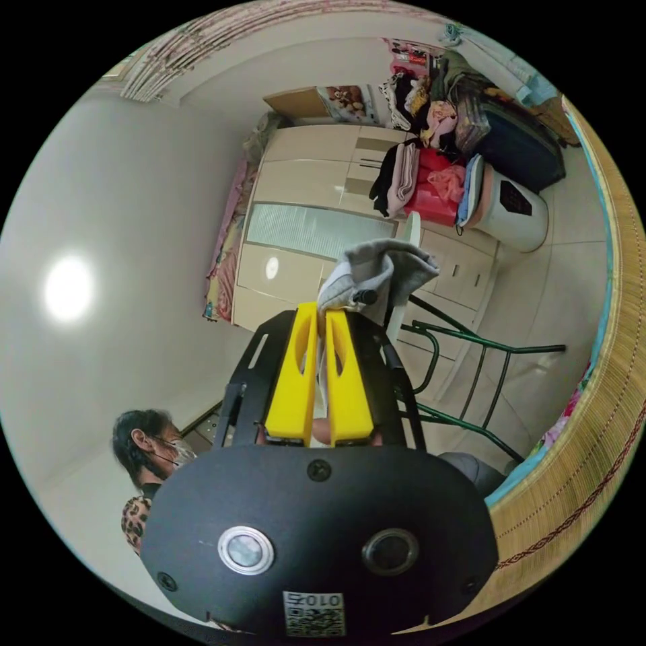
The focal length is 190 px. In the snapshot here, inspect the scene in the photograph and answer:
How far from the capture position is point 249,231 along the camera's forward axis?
1711 mm

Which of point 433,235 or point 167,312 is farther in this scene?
point 167,312

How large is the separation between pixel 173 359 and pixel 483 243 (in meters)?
3.541

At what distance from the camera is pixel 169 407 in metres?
2.086

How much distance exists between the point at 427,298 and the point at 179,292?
8.276ft

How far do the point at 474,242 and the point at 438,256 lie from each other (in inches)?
12.39

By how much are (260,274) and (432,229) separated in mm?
1580

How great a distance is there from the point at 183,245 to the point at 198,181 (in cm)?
69.5

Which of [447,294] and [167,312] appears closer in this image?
[447,294]

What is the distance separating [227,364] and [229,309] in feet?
5.537

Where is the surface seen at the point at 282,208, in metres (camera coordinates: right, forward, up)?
(-0.376, 1.519, 1.126)

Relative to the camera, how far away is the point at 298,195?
56.33 inches

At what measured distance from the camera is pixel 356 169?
3.900 feet

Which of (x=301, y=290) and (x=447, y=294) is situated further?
(x=301, y=290)

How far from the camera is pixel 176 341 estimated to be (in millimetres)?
2032

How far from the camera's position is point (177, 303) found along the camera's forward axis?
1850 mm

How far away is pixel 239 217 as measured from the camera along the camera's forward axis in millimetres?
1788

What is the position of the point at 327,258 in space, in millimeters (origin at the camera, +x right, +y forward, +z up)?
(32, 1510, 598)

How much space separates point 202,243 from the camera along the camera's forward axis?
1.808m

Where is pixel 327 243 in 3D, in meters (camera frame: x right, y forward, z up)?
(0.032, 1.485, 0.717)

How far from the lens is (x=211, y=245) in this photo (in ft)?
6.349
